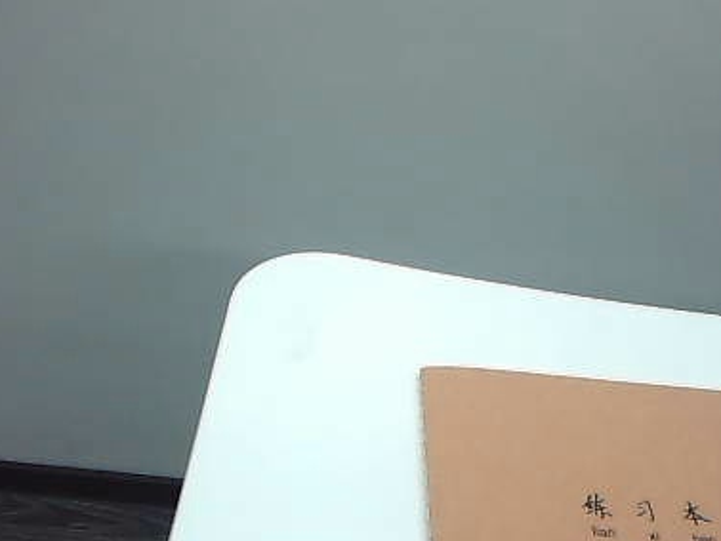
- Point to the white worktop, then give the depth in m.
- (306, 418), 0.388 metres
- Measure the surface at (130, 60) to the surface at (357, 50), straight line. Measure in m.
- 0.202 metres
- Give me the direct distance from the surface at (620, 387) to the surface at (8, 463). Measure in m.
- 0.936 metres
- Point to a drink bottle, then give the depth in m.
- I don't see the drink bottle anywhere in the frame.
